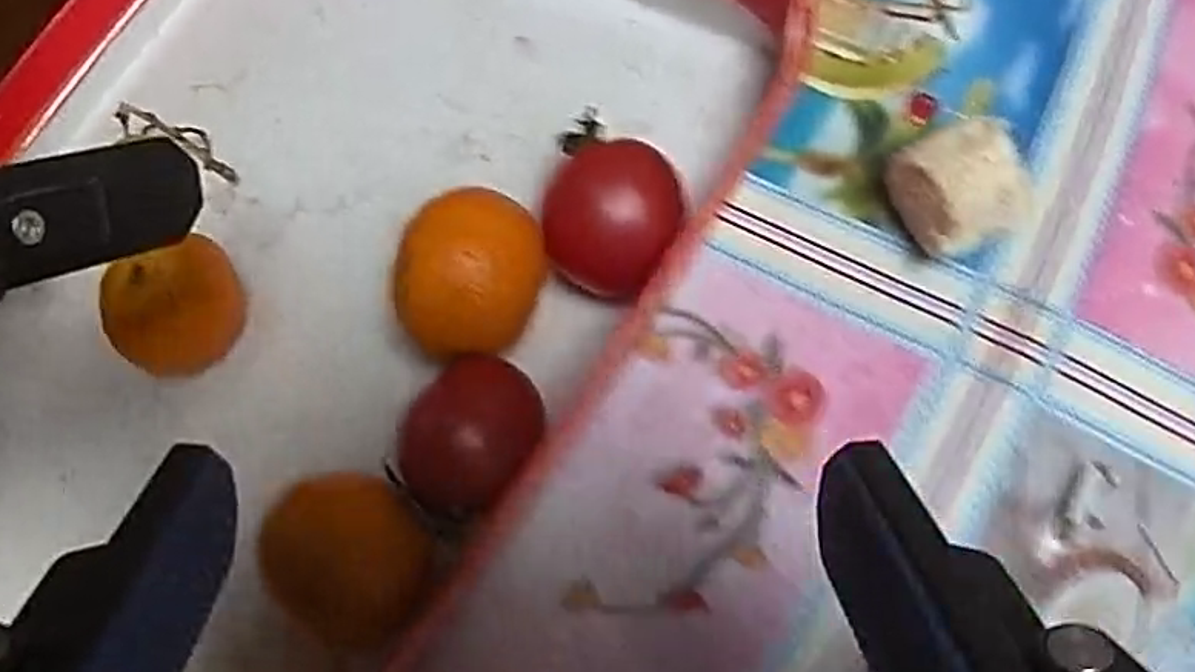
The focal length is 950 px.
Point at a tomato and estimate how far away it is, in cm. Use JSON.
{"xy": [468, 434], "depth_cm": 17.0}
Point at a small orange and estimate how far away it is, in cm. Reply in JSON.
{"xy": [468, 260], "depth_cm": 18.1}
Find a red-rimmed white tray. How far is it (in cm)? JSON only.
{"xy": [374, 23], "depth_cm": 26.1}
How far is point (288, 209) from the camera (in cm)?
23.6
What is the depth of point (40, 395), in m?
0.229
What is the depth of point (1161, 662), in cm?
13.3
